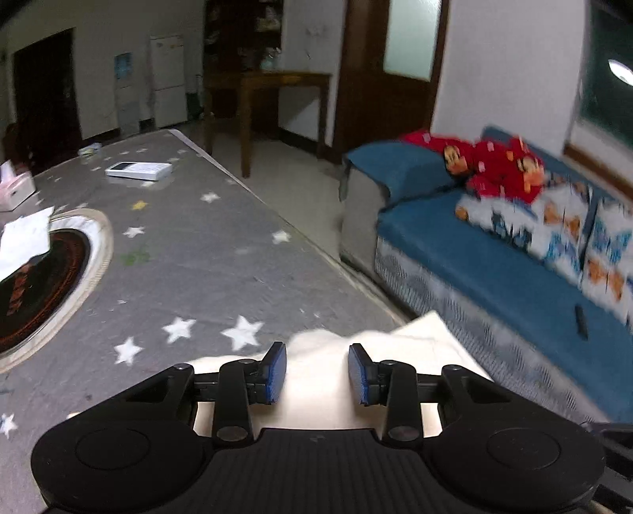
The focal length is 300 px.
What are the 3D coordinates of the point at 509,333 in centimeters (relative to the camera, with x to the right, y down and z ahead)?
(54.4, 15.6, 69.8)

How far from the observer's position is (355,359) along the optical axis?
12.4cm

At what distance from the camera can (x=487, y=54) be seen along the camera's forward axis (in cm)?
99.9

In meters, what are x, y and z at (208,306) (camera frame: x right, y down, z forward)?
(-0.088, 0.023, 0.223)

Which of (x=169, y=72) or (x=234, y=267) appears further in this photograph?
(x=169, y=72)

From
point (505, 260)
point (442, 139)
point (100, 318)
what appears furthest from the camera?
point (442, 139)

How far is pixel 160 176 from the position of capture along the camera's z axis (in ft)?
1.34

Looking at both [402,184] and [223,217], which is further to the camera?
[402,184]

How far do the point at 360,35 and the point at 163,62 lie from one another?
2.89m

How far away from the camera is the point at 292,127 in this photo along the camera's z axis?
2.52 m

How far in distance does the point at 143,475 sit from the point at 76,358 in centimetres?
20.1

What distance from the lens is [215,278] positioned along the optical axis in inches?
9.72

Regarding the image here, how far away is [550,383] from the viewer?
1.999 ft

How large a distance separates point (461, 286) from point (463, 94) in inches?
46.48

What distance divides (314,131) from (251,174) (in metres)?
0.73

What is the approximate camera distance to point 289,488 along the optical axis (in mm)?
45

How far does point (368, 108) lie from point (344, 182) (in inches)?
55.35

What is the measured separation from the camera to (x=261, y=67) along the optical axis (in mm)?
2063

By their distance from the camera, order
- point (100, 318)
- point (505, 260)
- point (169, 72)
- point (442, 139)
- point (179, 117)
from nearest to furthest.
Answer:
1. point (100, 318)
2. point (505, 260)
3. point (442, 139)
4. point (169, 72)
5. point (179, 117)

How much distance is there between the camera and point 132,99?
118.18 inches

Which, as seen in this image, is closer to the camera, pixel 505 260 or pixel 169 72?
pixel 505 260

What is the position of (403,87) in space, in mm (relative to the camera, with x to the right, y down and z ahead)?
(605, -1359, 1712)

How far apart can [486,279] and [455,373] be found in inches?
32.77
